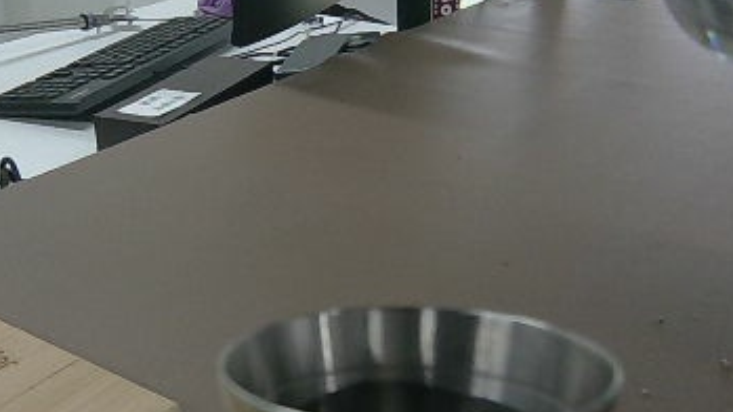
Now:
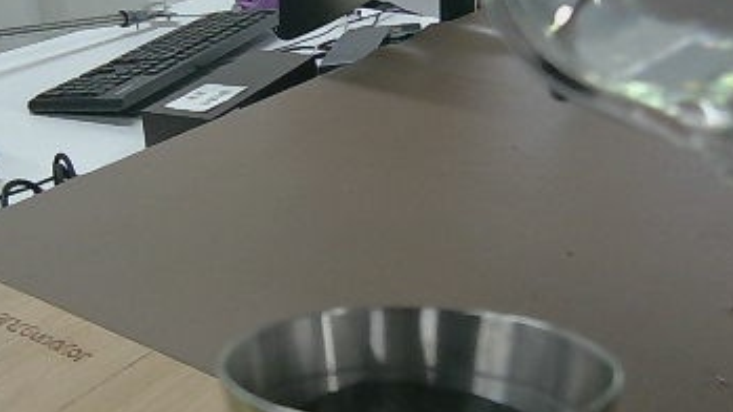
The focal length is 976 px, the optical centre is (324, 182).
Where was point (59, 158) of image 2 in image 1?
[5, 162]
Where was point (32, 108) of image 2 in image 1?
out of view
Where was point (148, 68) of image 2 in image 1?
[105, 72]
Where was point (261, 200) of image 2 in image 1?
[204, 207]
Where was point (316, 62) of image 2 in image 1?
[273, 68]
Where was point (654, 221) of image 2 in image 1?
[591, 233]
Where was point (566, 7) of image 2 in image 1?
moved
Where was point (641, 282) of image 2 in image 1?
[574, 293]
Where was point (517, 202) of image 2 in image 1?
[458, 212]
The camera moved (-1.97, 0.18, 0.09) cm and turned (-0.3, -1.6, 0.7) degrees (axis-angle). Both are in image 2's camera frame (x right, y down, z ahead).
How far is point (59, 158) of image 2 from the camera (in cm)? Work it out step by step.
Match in image 1: (5, 162)
Lens distortion: small
Corrected for the turn = (5, 162) rotated by (0.3, 1.6, -0.7) degrees = (35, 161)
Parallax in x = 35 - 59 = -24 px
Pixels from centre = 35 - 324 = -289 px
Depth = (focal length × move right - pixels from centre × move ahead) / parallax = (976 × (-1.97) - (-289) × 0.09) / (-24) = (-1922.72 - (-26.01)) / (-24) = -1896.71 / (-24) = 79.0 cm
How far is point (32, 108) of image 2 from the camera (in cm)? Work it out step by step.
Match in image 1: out of view, so can't triangulate
Depth by eye ≈ 116.7 cm
